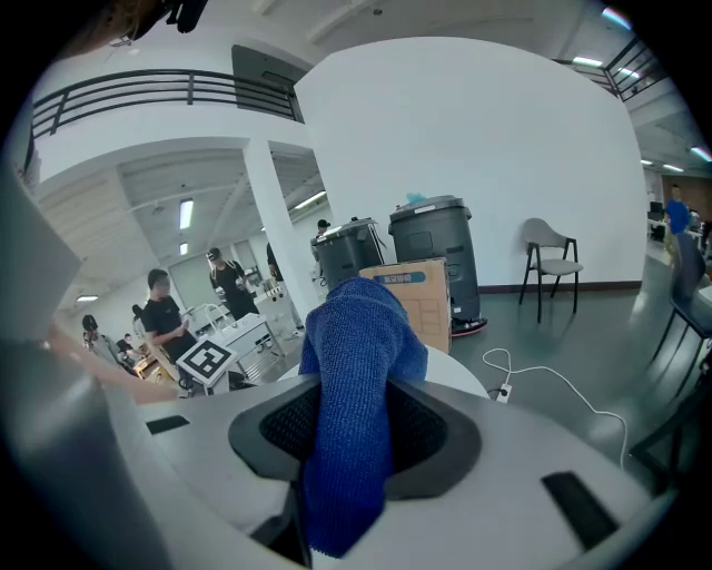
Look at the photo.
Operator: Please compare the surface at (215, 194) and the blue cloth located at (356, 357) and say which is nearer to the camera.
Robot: blue cloth located at (356, 357)
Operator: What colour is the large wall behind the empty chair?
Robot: The wall is white.
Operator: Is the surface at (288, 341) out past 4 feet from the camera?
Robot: yes
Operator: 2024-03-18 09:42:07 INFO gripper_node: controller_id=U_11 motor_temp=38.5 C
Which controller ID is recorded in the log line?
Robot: The recorded controller ID is U_11.
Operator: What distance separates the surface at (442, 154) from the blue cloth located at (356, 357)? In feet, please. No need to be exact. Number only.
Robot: 7
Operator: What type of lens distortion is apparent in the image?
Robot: Strong fisheye distortion.
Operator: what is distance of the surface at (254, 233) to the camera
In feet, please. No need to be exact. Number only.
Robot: 16
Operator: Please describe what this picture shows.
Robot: A gripper holds a piece of fabric in the foreground of a large indoor space, with a cardboard box, two large machines, chairs and several people beyond it.
